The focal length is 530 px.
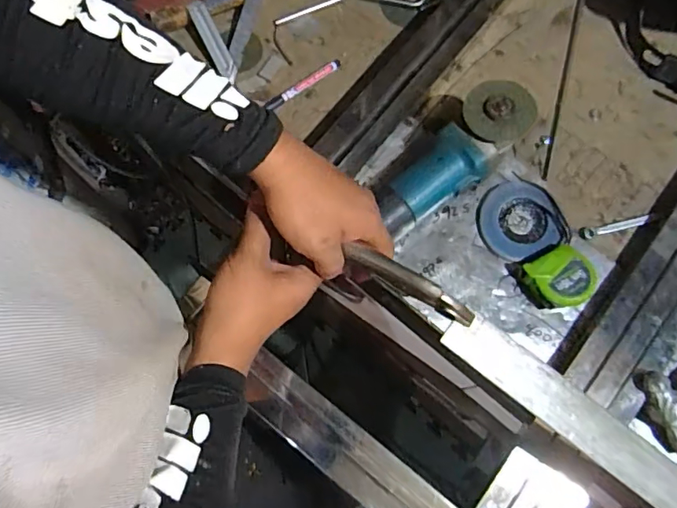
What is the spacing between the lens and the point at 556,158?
2.188ft

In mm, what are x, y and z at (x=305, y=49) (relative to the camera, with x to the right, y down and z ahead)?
(-45, -275, 708)

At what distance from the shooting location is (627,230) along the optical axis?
63.1cm

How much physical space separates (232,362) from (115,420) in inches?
4.76

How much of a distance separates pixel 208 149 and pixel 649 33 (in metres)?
0.64

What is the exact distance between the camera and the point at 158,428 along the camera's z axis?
1.107 feet

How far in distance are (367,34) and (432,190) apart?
262 mm

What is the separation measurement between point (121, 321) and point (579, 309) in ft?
1.62

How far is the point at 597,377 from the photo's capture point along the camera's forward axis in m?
0.55

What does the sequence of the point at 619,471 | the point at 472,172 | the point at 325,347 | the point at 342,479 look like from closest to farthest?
the point at 619,471 < the point at 342,479 < the point at 472,172 < the point at 325,347

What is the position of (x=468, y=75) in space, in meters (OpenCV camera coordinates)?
(0.170, -0.235, 0.700)

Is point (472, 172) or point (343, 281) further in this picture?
point (343, 281)

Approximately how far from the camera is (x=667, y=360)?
564mm

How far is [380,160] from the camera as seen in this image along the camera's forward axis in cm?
65.7

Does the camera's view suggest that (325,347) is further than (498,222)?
Yes

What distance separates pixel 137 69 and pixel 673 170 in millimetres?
619

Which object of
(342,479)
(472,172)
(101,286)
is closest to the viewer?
(101,286)

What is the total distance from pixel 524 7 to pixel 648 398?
20.32 inches

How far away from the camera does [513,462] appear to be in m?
1.12

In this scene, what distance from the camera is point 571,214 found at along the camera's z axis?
645 mm

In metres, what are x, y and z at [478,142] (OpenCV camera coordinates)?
(0.153, -0.122, 0.585)

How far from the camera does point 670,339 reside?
0.57 metres

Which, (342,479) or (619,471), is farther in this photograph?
(342,479)
